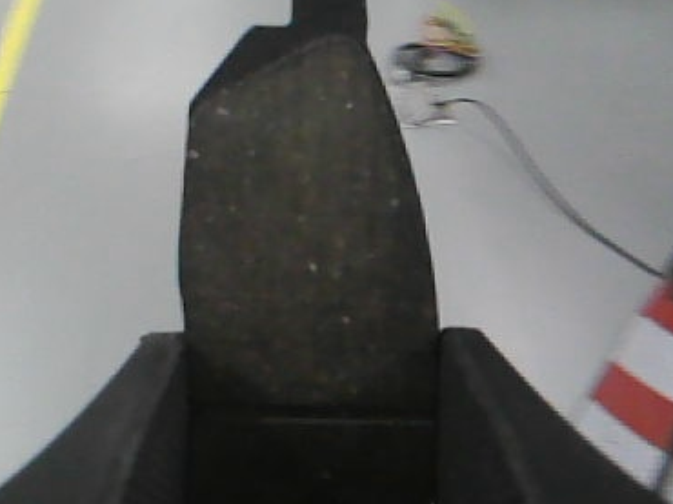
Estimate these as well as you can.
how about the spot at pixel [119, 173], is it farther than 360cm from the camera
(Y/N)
N
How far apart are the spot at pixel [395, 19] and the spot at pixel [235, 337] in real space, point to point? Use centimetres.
228.8
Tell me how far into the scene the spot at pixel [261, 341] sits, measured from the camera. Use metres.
0.120
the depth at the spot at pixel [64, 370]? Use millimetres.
1393
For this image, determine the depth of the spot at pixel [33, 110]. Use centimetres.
188.2
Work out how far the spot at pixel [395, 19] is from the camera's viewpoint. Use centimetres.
231.5
